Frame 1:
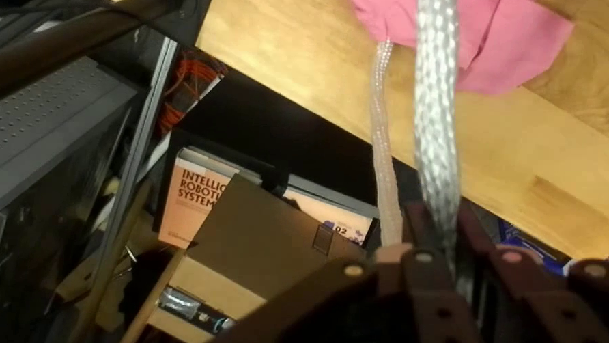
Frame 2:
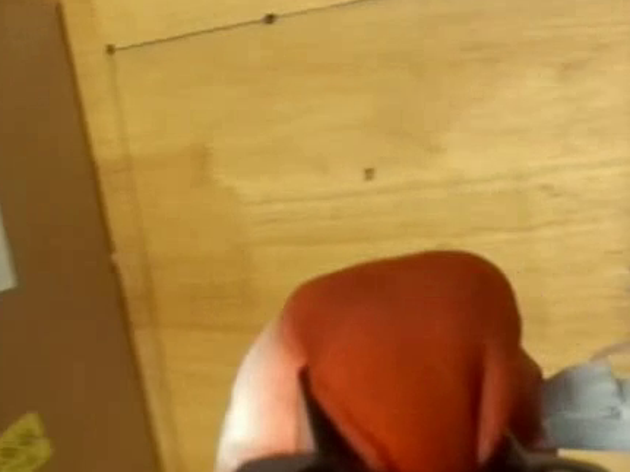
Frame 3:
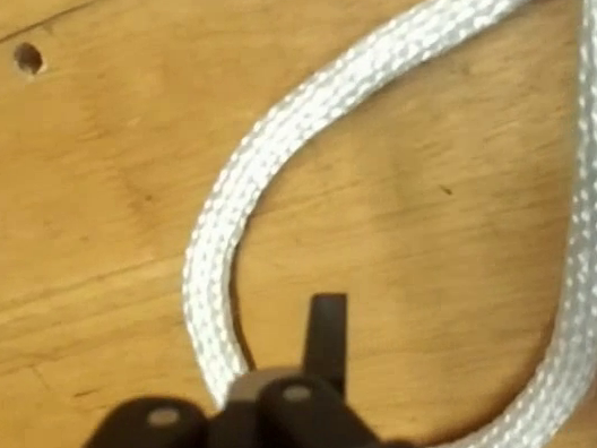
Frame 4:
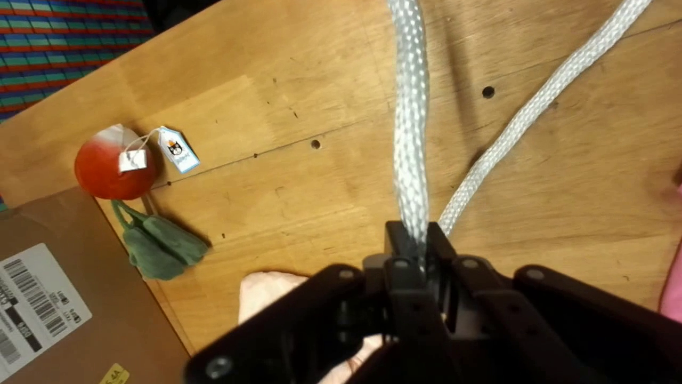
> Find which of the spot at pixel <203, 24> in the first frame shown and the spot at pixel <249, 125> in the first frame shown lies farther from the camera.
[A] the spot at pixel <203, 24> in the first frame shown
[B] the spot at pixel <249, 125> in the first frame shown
[B] the spot at pixel <249, 125> in the first frame shown
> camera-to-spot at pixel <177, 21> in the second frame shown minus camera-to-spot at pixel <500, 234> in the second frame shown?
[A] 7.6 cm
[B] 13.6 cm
[A] 7.6 cm
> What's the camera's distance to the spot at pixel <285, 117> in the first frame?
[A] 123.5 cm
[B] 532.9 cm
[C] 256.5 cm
[A] 123.5 cm
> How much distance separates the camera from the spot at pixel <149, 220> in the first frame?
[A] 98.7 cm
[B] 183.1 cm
[B] 183.1 cm
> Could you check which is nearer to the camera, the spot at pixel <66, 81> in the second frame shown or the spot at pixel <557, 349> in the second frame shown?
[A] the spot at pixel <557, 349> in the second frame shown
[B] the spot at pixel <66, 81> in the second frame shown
[A] the spot at pixel <557, 349> in the second frame shown
